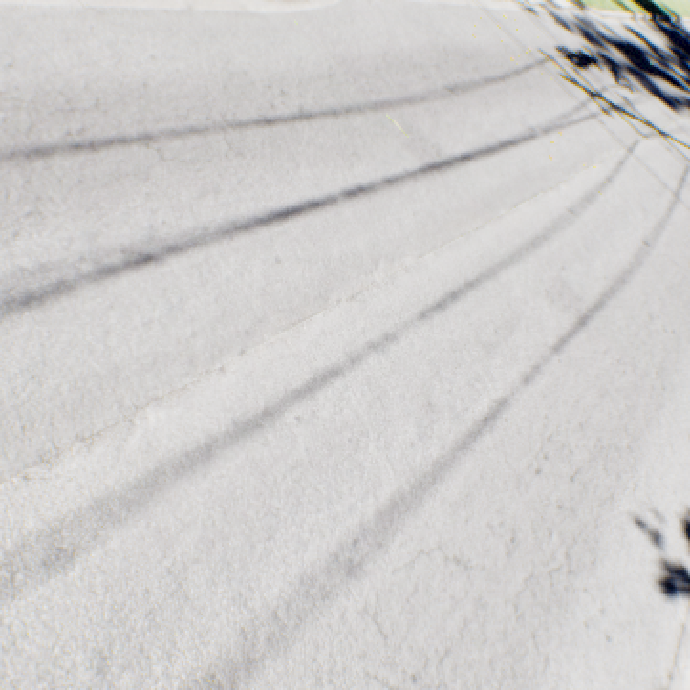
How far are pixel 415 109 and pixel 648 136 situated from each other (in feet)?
27.5

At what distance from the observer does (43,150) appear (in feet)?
15.6

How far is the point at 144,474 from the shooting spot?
3.66 metres

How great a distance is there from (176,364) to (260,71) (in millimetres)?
4422

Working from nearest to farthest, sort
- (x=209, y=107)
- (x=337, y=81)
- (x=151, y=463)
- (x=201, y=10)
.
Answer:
(x=151, y=463)
(x=209, y=107)
(x=201, y=10)
(x=337, y=81)

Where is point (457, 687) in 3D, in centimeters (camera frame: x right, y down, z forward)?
(72, 218, 389)

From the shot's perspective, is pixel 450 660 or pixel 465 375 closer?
pixel 450 660

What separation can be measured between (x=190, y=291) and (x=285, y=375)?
0.97 metres

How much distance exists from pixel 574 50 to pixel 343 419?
14574 millimetres

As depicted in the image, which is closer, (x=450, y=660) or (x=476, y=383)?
(x=450, y=660)

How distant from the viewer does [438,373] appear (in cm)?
556

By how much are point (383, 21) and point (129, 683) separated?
9950 millimetres

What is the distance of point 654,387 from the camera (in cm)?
747

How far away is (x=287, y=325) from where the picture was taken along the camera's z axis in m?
4.97

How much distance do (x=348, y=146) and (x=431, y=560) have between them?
4795mm

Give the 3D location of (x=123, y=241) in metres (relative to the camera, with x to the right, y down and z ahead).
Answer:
(-1.68, -0.78, 4.62)

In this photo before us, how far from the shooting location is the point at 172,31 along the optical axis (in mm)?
6703

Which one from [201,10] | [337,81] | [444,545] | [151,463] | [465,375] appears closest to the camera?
[151,463]

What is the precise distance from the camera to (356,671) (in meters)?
3.61

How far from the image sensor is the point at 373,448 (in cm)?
467

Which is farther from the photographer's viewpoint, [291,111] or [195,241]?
[291,111]

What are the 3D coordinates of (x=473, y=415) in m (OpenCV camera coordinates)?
(1.14, 0.63, 5.47)

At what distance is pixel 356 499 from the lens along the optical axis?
4320 mm
